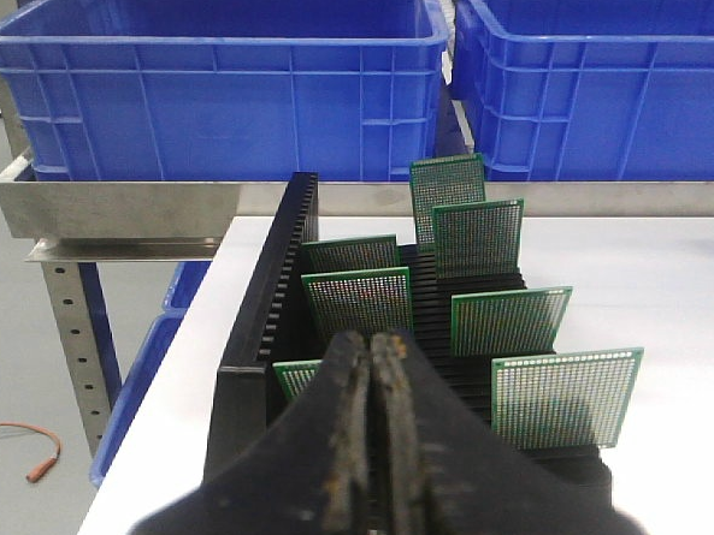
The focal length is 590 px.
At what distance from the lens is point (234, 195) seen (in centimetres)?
60.2

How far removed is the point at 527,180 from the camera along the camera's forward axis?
1.985 feet

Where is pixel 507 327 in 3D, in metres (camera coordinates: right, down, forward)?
(0.084, 0.033, 0.330)

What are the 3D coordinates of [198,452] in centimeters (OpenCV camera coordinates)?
(-8.8, 10.2, 33.6)

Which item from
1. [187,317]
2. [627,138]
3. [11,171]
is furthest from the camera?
[11,171]

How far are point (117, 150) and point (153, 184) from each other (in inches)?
1.83

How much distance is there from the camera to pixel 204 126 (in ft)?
1.865

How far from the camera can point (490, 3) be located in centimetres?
78.2

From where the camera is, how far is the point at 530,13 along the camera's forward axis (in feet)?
2.590

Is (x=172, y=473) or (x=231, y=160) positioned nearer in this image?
(x=172, y=473)

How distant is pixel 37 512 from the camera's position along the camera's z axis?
1163 mm

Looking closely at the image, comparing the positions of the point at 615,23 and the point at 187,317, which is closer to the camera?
the point at 187,317

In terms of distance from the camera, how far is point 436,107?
1.897 feet

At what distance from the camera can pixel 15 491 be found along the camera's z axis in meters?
1.208

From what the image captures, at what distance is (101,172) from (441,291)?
1.245 ft

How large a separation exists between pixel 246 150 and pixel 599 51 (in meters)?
0.343

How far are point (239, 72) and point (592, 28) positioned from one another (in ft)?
1.747

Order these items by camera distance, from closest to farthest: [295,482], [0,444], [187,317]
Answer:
[295,482]
[187,317]
[0,444]

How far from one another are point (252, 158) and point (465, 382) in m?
0.348

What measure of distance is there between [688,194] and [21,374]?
1522 mm

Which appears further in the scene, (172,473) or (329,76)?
(329,76)

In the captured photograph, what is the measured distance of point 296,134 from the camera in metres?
0.571

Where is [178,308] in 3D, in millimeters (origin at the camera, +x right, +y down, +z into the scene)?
(-306, 70, 1030)
